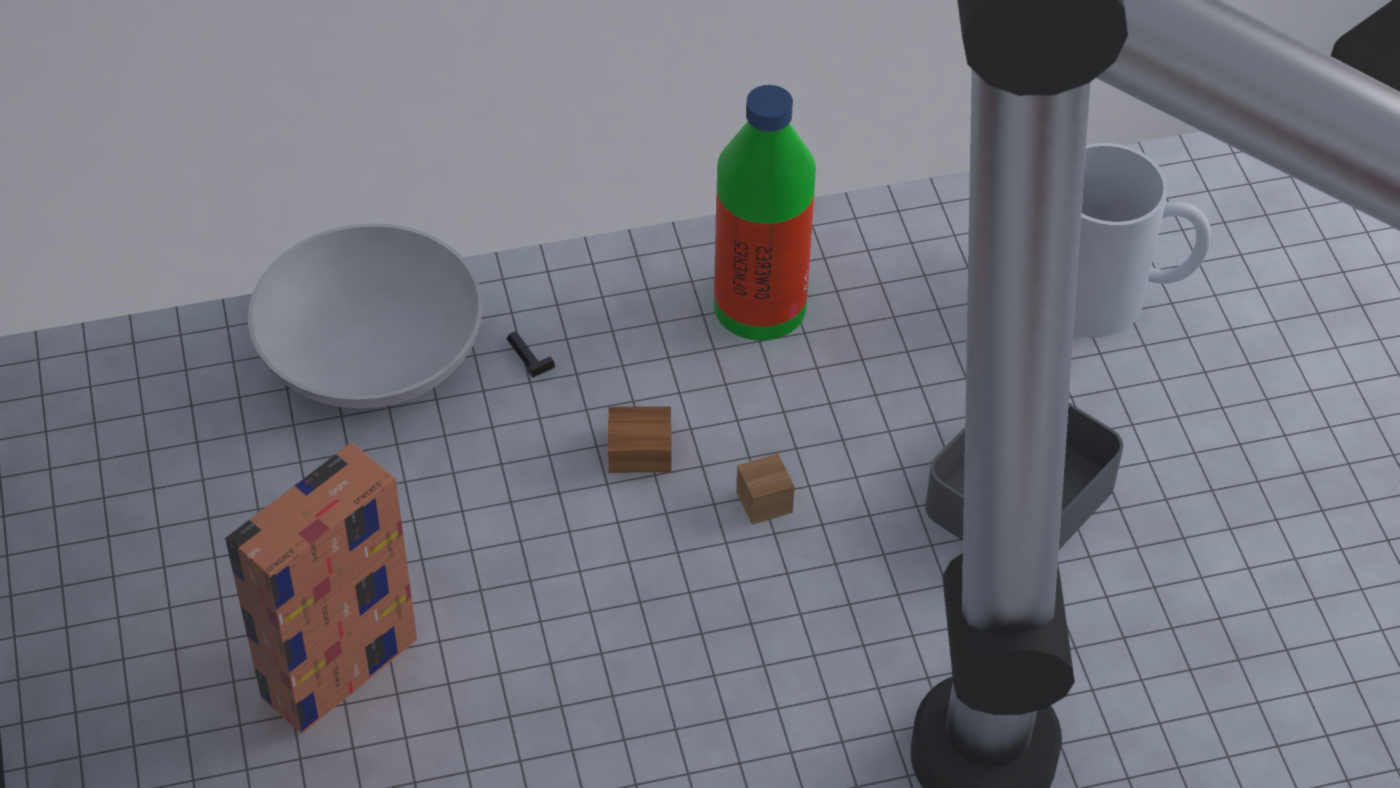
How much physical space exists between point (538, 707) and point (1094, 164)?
1.768ft

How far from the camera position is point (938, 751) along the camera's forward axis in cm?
151.0

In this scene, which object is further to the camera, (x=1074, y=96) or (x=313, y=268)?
(x=313, y=268)

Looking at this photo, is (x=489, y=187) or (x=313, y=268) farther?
(x=489, y=187)

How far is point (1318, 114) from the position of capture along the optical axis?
41.68 inches

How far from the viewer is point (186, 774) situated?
1.534 metres

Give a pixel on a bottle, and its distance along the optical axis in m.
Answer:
(764, 221), 1.665 m

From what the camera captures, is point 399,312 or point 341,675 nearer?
point 341,675

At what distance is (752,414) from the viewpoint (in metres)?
1.717

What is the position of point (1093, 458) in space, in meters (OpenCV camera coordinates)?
(0.263, 0.043, 1.688)

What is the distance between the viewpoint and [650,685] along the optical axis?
5.177 ft

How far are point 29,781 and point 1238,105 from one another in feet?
2.837

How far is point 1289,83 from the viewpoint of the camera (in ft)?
3.462

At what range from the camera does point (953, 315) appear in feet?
5.826

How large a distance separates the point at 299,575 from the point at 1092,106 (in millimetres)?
1955

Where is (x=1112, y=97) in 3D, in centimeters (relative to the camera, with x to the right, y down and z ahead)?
(52.4, -37.7, 321.0)

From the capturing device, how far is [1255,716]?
1.569 meters

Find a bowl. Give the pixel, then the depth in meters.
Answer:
(365, 315), 1.764 meters

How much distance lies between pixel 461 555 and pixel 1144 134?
1741mm
